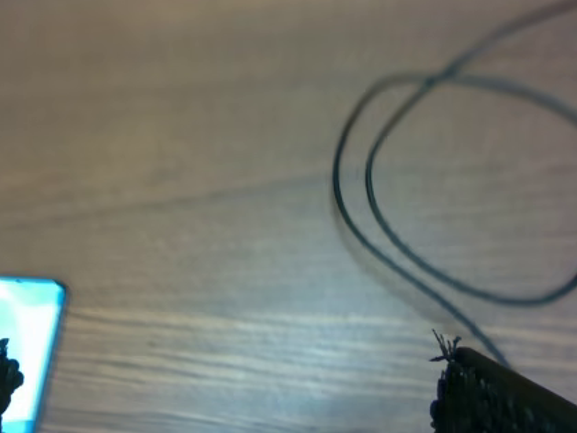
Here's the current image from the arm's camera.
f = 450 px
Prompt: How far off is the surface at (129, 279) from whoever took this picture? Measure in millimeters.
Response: Depth: 344 mm.

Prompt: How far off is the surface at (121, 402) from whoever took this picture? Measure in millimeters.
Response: Depth: 310 mm.

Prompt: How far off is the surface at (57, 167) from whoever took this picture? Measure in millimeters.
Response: Depth: 388 mm.

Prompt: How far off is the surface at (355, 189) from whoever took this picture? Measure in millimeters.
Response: Depth: 368 mm.

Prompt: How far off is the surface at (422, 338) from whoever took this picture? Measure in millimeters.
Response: Depth: 322 mm.

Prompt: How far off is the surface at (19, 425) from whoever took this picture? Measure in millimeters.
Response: Depth: 298 mm.

